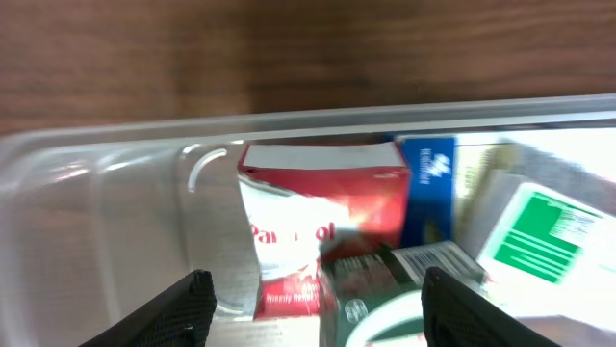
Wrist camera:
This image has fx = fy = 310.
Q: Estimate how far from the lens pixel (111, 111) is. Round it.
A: Approx. 17 centimetres.
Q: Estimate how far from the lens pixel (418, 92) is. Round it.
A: Approx. 17 centimetres.
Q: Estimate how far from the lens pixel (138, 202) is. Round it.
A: Approx. 18 centimetres.
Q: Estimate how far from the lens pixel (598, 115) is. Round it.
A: Approx. 18 centimetres.
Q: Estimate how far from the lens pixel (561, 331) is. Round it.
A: Approx. 18 centimetres.
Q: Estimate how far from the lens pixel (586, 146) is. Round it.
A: Approx. 15 centimetres.
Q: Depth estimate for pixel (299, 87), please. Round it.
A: Approx. 17 centimetres.
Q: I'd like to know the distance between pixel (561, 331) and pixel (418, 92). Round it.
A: Approx. 16 centimetres.
